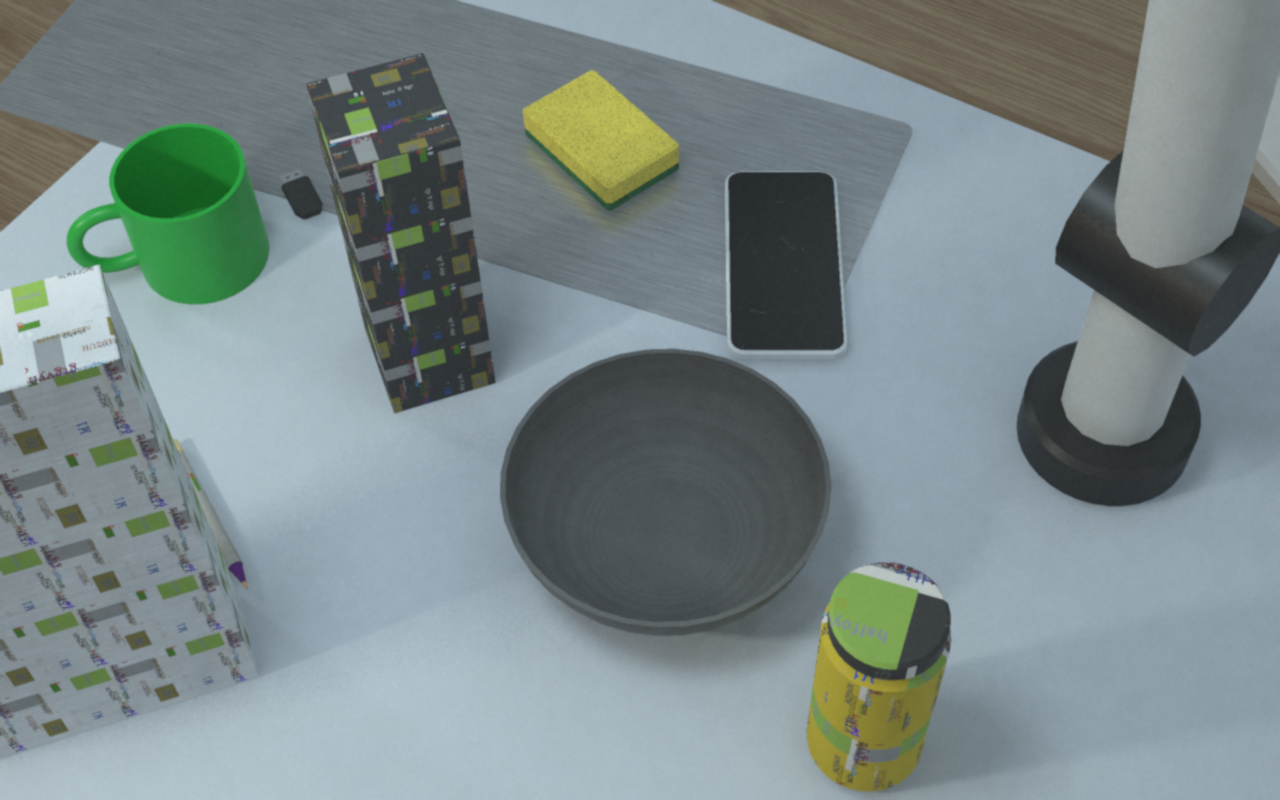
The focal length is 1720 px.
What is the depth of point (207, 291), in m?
1.08
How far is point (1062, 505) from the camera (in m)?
0.99
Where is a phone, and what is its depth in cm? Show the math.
Pixel: (784, 266)
Opposite edges: (726, 266), (841, 265)
Apparent size = √((841 - 726)² + (266 - 265)²) = 115 px
Actual size ≈ 7.3 cm
Distance = focal length · actual size / apparent size = 1720 · 7.3 / 115 = 109.2 cm
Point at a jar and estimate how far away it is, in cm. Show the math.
Pixel: (877, 675)
Opposite edges: (815, 668), (940, 685)
Apparent size = √((940 - 815)² + (685 - 668)²) = 126 px
Actual size ≈ 6.0 cm
Distance = focal length · actual size / apparent size = 1720 · 6.0 / 126 = 81.9 cm
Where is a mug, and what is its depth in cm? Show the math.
Pixel: (176, 188)
Opposite edges: (152, 287), (212, 127)
Apparent size = √((212 - 152)² + (287 - 127)²) = 171 px
Actual size ≈ 10.8 cm
Distance = focal length · actual size / apparent size = 1720 · 10.8 / 171 = 108.6 cm
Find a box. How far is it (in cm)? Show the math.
Pixel: (406, 228)
Opposite edges: (346, 248), (471, 218)
Apparent size = √((471 - 346)² + (248 - 218)²) = 129 px
Actual size ≈ 6.9 cm
Distance = focal length · actual size / apparent size = 1720 · 6.9 / 129 = 92.0 cm
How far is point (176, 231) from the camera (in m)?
1.04
